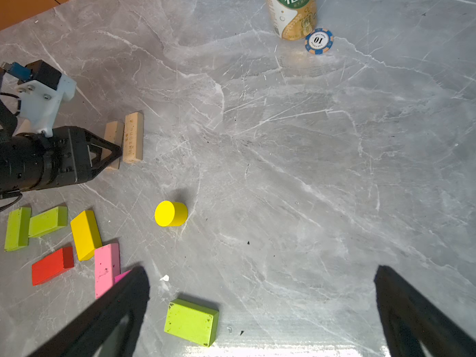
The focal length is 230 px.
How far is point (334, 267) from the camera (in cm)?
25.4
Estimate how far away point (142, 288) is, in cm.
9.2
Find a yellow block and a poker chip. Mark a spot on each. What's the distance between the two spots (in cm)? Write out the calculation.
Yellow block: at (84, 223), depth ~ 34.6 cm
Poker chip: at (319, 39), depth ~ 33.3 cm
Difference across the image ~ 43.2 cm
Depth difference = 34.6 - 33.3 = 1.3 cm
Straight-line distance = sqrt(difference across the image**2 + depth difference**2) = sqrt(43.2**2 + 1.3**2) = 43.2 cm
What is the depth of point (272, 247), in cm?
27.7
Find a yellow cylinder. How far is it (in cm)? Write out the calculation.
Location: (171, 213)
Edges: (155, 212), (187, 217)
Apparent size = sqrt((187 - 155)**2 + (217 - 212)**2) = 32 px
Actual size ~ 4.1 cm
Distance = focal length * actual size / apparent size = 230 * 4.1 / 32 = 29.5 cm
